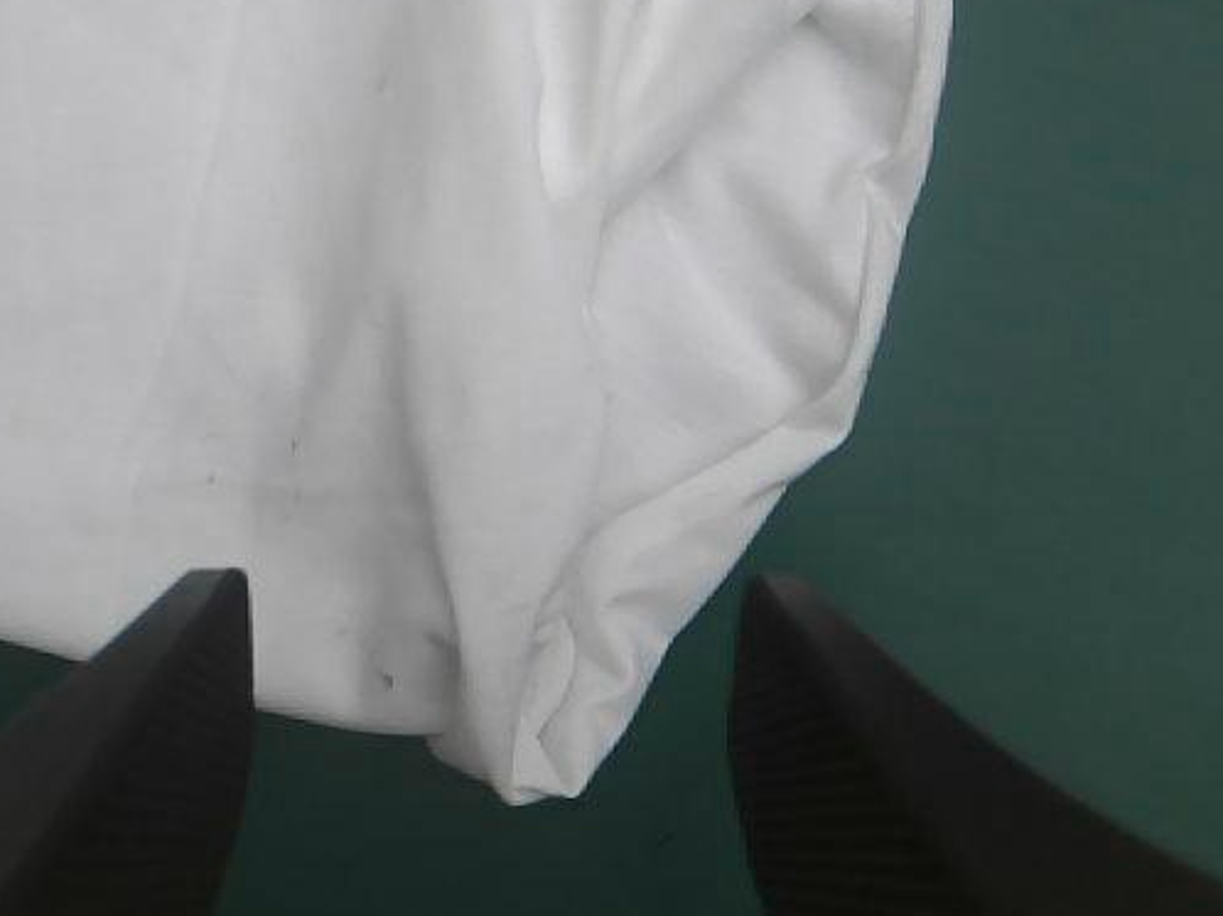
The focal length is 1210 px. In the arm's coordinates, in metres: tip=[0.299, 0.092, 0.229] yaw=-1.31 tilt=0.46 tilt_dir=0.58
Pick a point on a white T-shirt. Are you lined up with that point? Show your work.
White T-shirt: pixel (374, 212)
Spot straight below the gripper: (573, 552)
Offset right in the image: about -0.046 m
Offset up in the image: about 0.070 m
Image right, in the arm's axes = (cos(yaw), sin(yaw)) = (cos(-1.31), sin(-1.31)) = (0.258, -0.966)
Image up, in the arm's axes = (-sin(yaw), cos(yaw)) = (0.966, 0.258)
Move = offset right * image right + offset up * image up = -0.046 * (0.258, -0.966) + 0.070 * (0.966, 0.258) = (0.056, 0.062) m
New position = tip + move = (0.299, 0.092) + (0.056, 0.062) = (0.355, 0.154) m
Distance to move = sqrt(0.056^2 + 0.062^2) = 0.084 m
Lined up (within 0.02 m)? 0.084 >= 0.02, so no
